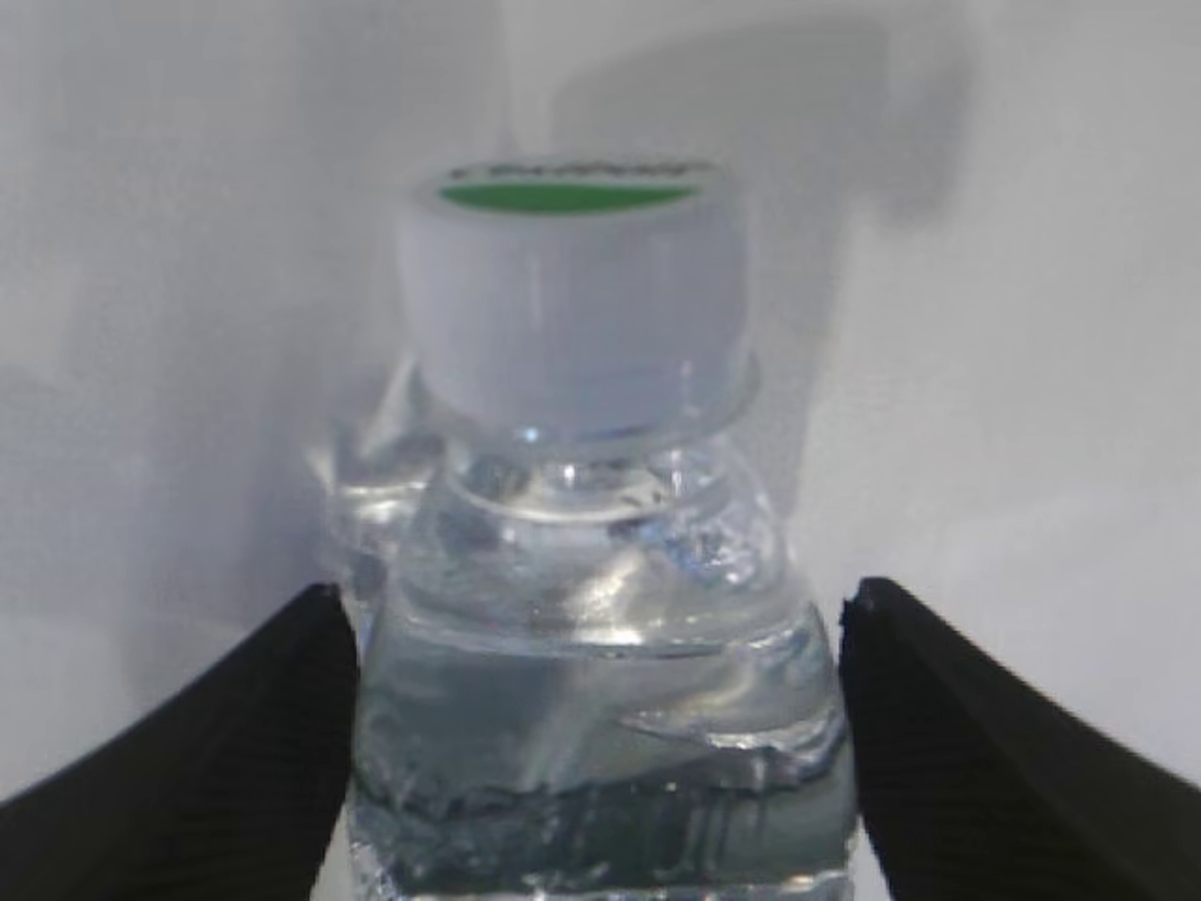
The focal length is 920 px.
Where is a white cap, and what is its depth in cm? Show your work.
Position in the image: (573, 286)
Endpoints: (407, 304), (743, 293)
Span in pixels = sqrt((743 - 407)**2 + (304 - 293)**2) = 336 px
Real span ~ 4.4 cm
Depth = focal length * real span / span in pixels = 920 * 4.4 / 336 = 12.0 cm
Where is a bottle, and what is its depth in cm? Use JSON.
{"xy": [582, 389], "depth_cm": 11.9}
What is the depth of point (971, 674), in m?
0.091
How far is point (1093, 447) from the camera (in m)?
0.158
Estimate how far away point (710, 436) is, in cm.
13.2
